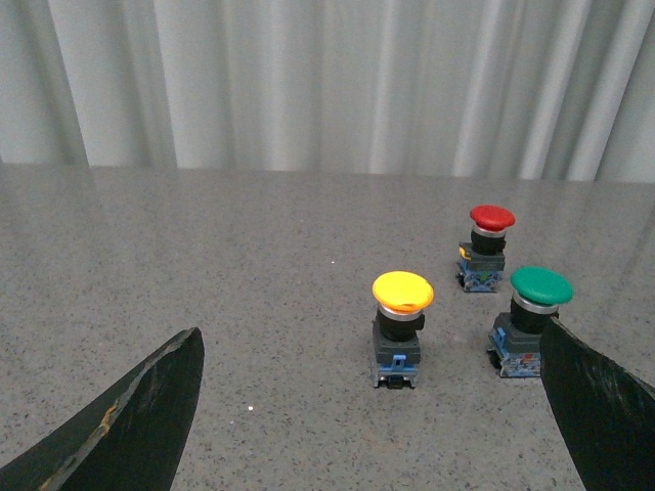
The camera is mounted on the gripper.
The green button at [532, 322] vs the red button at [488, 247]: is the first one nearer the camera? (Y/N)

Y

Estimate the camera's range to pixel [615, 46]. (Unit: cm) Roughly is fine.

Pixel [615, 46] sits about 59 centimetres away.

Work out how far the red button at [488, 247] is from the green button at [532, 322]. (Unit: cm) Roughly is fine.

~11 centimetres

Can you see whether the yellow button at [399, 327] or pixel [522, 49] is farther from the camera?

I think pixel [522, 49].

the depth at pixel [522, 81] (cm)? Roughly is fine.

About 63 centimetres from the camera.

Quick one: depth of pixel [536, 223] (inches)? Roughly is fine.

20 inches.

